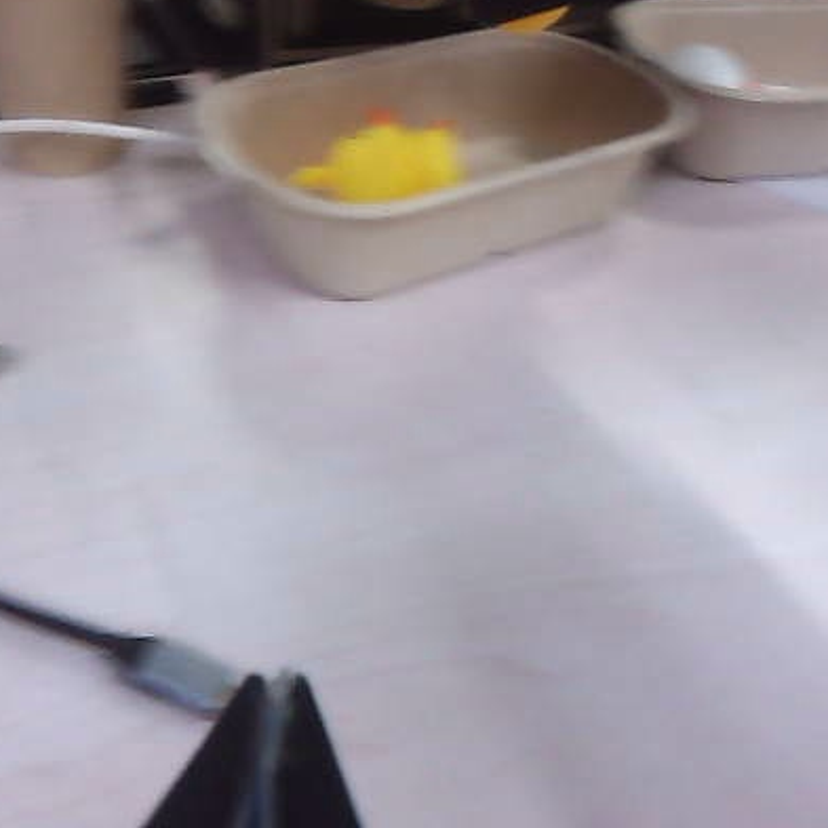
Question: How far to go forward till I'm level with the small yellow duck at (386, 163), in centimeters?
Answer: 27.9 centimeters

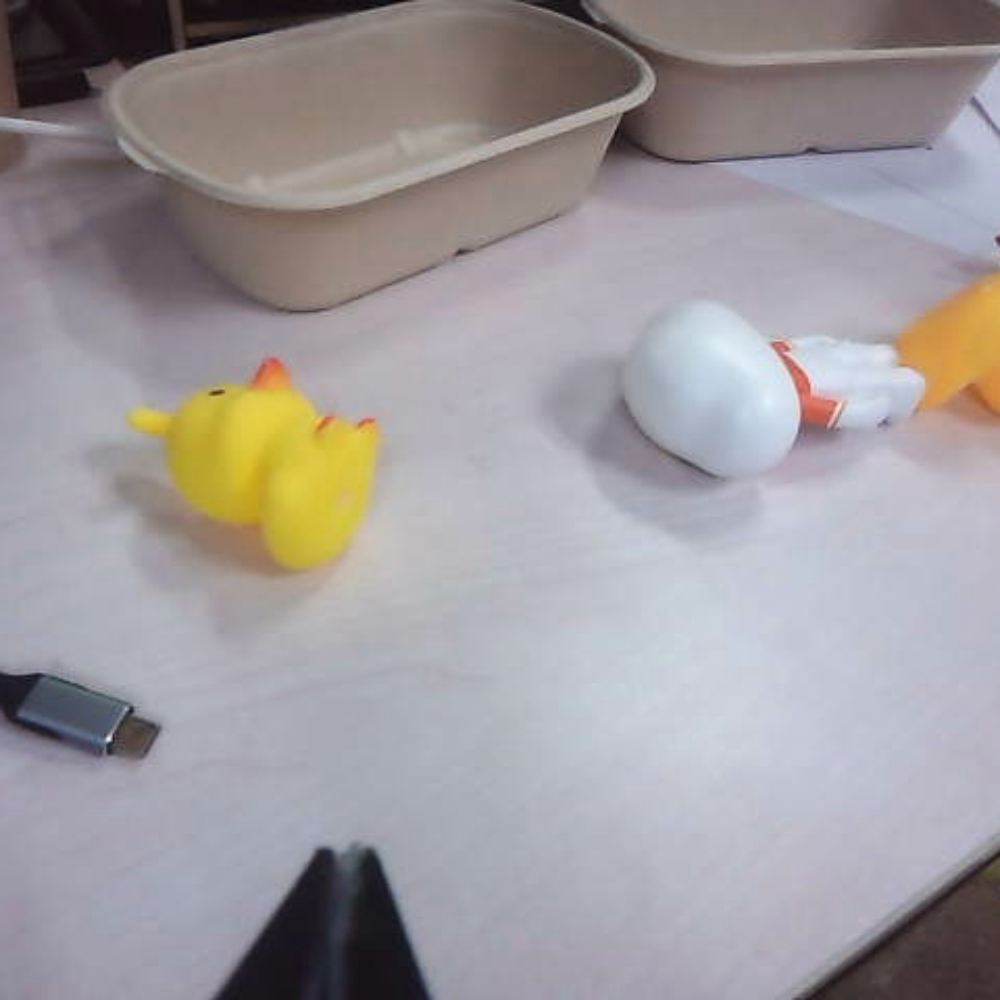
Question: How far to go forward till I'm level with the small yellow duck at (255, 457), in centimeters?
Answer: 12.7 centimeters

